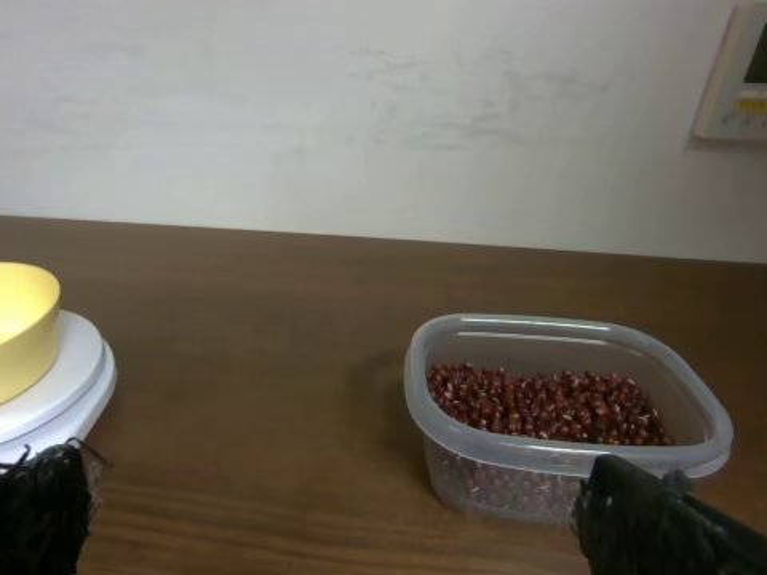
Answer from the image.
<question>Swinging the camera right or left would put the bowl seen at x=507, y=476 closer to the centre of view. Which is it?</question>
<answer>Right.</answer>
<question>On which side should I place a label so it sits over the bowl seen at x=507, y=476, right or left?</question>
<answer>Right.</answer>
